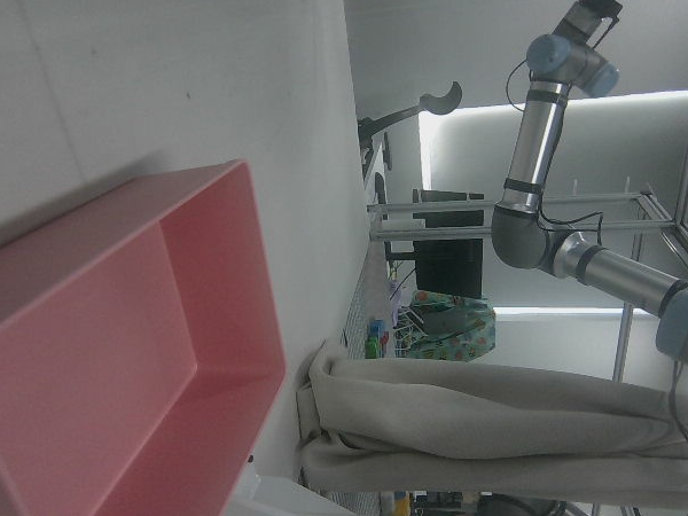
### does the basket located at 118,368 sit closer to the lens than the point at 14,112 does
no

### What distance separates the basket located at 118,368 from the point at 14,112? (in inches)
8.5

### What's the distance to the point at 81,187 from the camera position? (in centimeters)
41.6

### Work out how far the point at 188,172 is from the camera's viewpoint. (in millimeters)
459

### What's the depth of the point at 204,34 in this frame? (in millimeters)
623

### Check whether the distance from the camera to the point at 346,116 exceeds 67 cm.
yes

